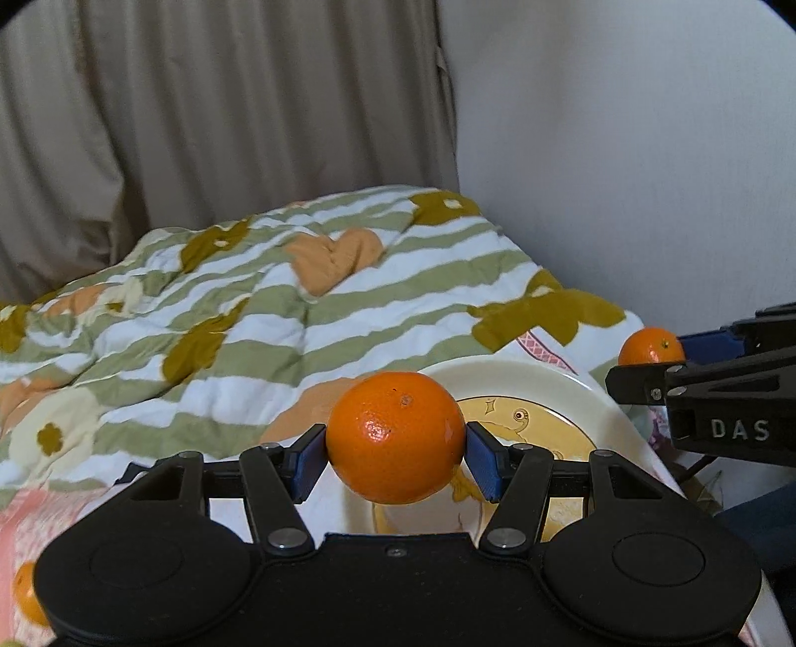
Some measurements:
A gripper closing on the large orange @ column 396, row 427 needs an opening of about 5.2 cm.
